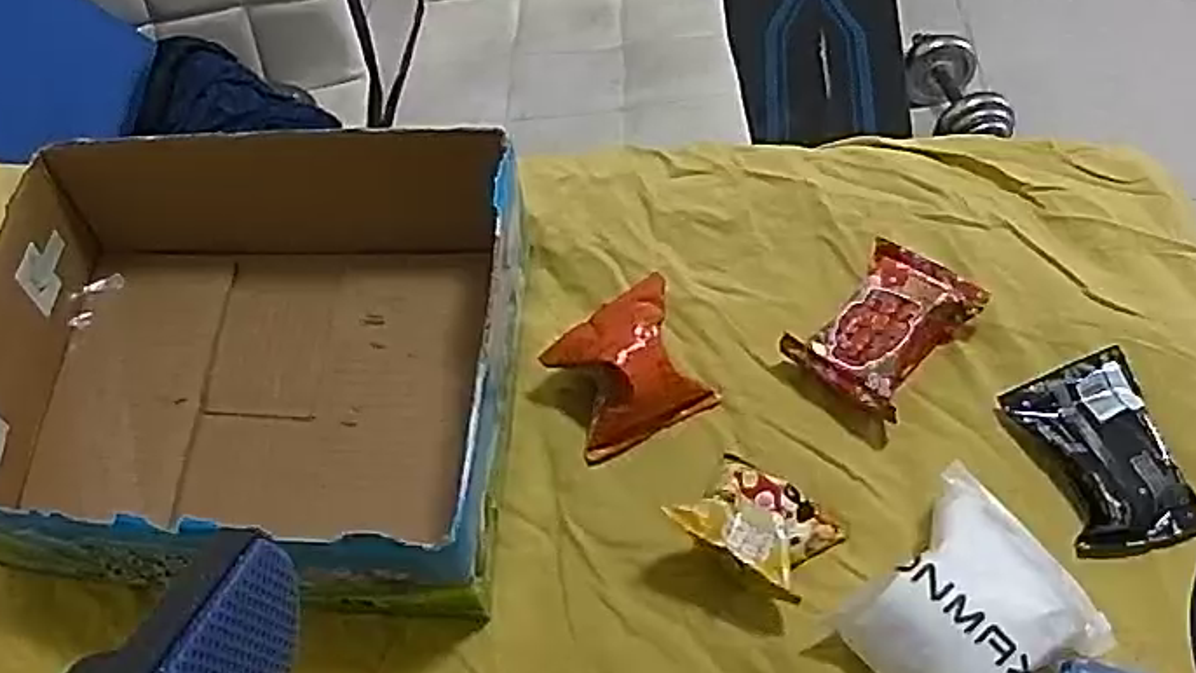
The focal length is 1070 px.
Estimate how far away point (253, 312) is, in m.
0.651
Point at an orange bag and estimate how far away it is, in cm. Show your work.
Position in the image: (628, 386)
Edge pixels: (596, 309), (657, 432)
Size in the image = √((657 - 596)² + (432 - 309)²) = 137 px
Physical size ≈ 8.0 cm
Distance from the camera = focal length · physical size / size in the image = 1070 · 8.0 / 137 = 62.5 cm
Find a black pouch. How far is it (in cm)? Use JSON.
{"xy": [1102, 448], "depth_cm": 58.8}
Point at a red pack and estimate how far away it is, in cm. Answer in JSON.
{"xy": [884, 332], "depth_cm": 64.0}
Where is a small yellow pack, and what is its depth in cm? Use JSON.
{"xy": [757, 518], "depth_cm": 55.3}
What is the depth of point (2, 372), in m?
0.554
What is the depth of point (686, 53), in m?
1.291
